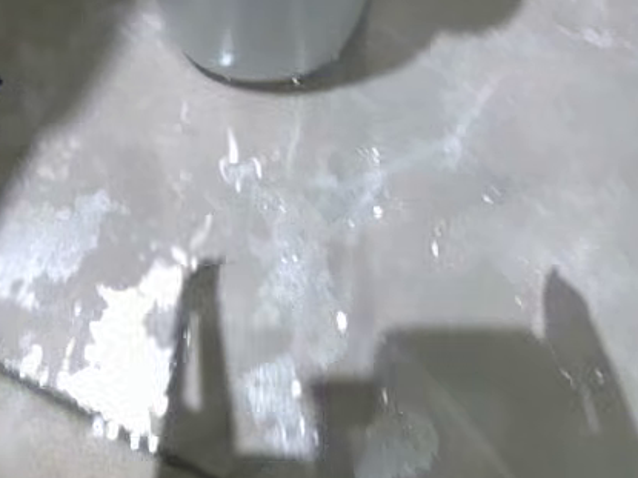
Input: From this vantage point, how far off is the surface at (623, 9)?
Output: About 303 millimeters.
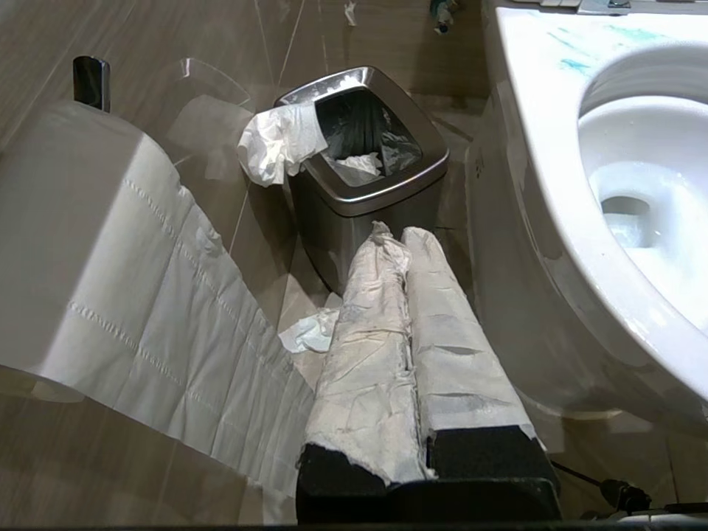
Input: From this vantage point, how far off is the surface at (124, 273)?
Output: About 180 millimeters.
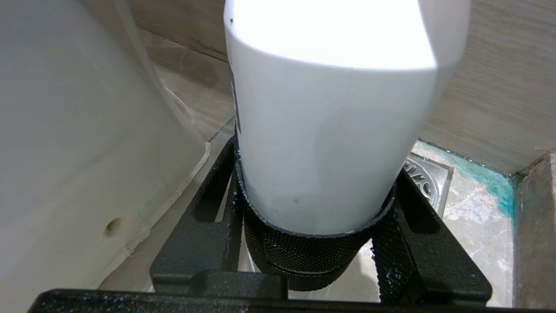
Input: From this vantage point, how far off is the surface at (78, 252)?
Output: About 201 millimeters.
